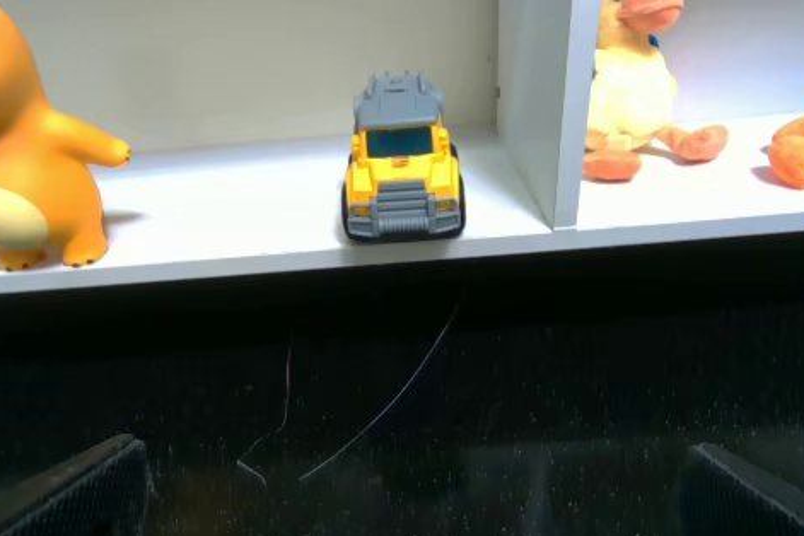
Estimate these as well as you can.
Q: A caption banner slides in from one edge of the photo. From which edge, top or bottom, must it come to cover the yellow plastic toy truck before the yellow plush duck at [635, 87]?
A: bottom
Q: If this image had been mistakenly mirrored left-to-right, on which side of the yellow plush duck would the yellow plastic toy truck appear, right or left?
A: right
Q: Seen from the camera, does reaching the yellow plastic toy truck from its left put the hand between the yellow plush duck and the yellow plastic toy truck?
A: no
